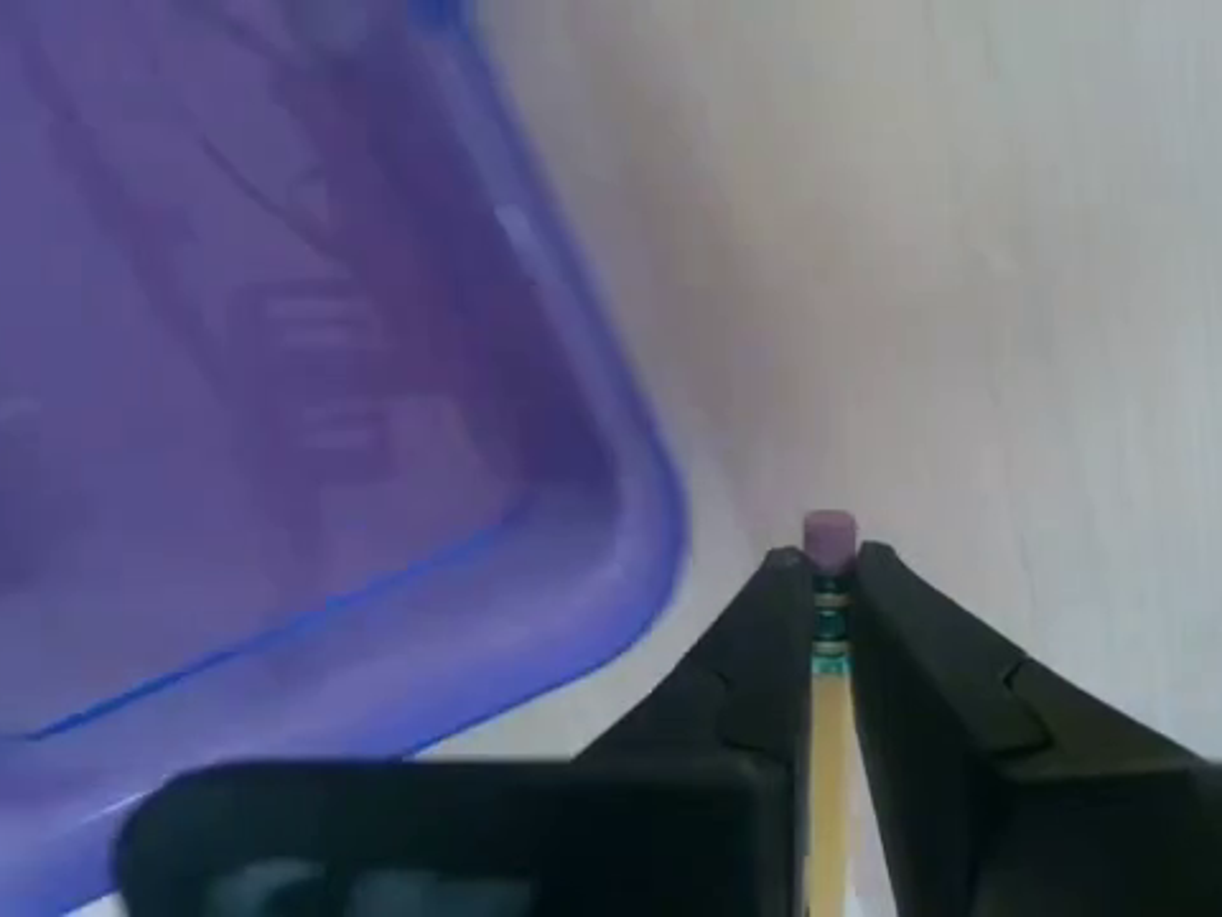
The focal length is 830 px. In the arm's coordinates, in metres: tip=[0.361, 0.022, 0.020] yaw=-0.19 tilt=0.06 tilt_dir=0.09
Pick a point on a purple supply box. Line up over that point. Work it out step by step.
Purple supply box: at (301, 383)
Where the gripper would land: (786, 515)
Error right in the picture: about -0.072 m
Error up in the picture: about 0.024 m
Picture right, in the arm's axes = (cos(yaw), sin(yaw)) = (cos(-0.19), sin(-0.19)) = (0.982, -0.189)
Picture up, in the arm's axes = (-sin(yaw), cos(yaw)) = (0.189, 0.982)
Move = error right * picture right + error up * picture up = -0.072 * (0.982, -0.189) + 0.024 * (0.189, 0.982) = (-0.066, 0.037) m
Target = tip + move = (0.361, 0.022) + (-0.066, 0.037) = (0.295, 0.059) m
Length of the move = sqrt((-0.066)^2 + 0.037^2) = 0.076 m
Lined up already (within 0.02 m)? 0.076 >= 0.02, so no
